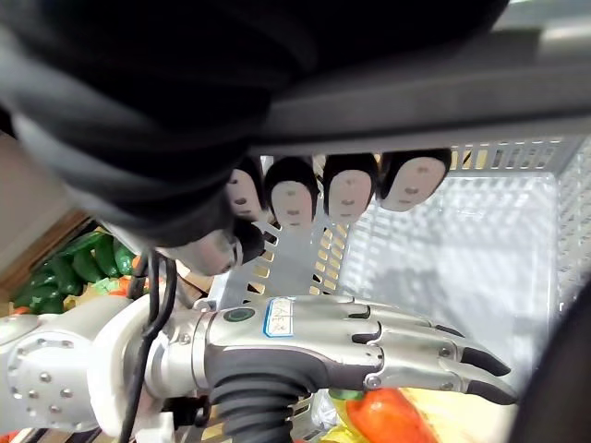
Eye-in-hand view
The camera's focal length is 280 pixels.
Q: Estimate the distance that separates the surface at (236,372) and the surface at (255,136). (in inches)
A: 4.0 inches
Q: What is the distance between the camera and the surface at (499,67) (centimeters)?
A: 5.3 centimeters
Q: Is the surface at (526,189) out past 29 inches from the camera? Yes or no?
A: no
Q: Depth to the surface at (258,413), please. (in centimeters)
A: 12.3 centimeters
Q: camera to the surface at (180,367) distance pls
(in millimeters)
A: 126 millimeters
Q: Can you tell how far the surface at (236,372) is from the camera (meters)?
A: 0.124 meters
